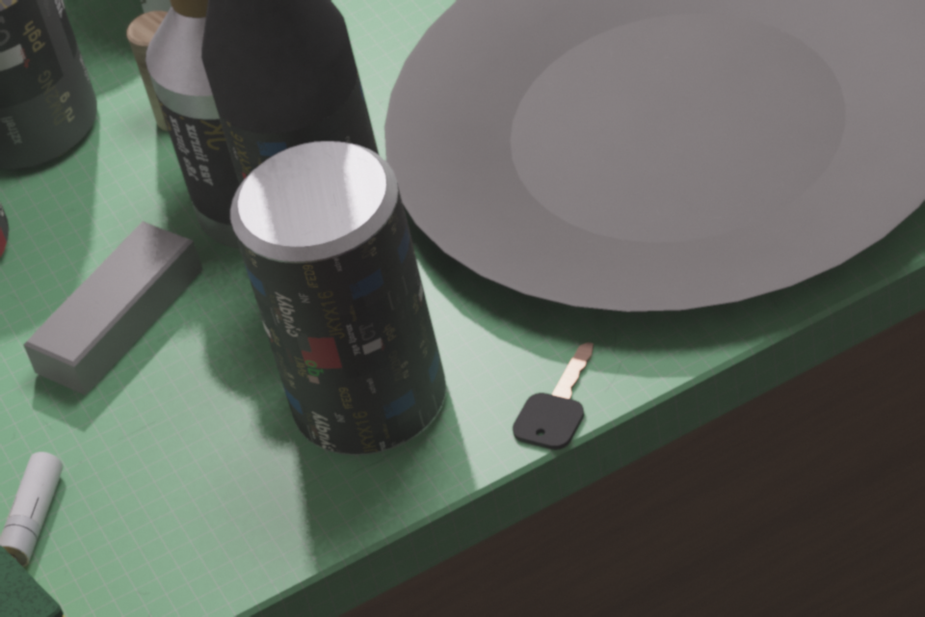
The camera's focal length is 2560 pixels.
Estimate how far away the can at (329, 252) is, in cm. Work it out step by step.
True size ≈ 13.2 cm
Edge pixels: (296, 147), (392, 448)
Size in the image = sqrt((392 - 296)^2 + (448 - 147)^2) = 316 px
Depth = focal length * true size / size in the image = 2560 * 13.2 / 316 = 106.9 cm
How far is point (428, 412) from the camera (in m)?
1.05
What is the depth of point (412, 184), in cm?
113.4
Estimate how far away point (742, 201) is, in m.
1.11
